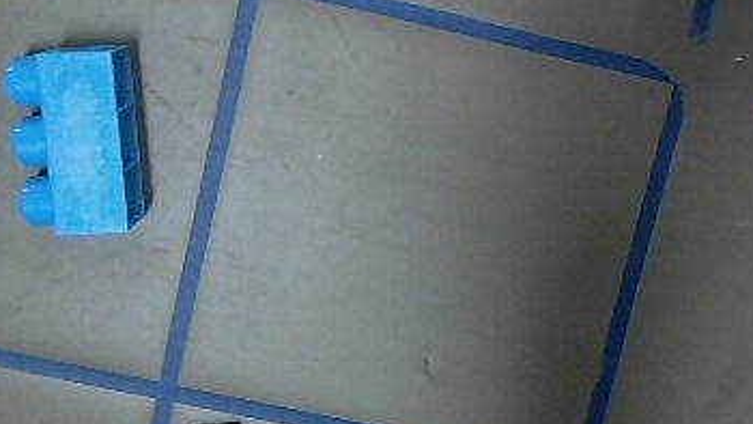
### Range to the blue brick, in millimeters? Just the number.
505

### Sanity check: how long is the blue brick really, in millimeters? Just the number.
94

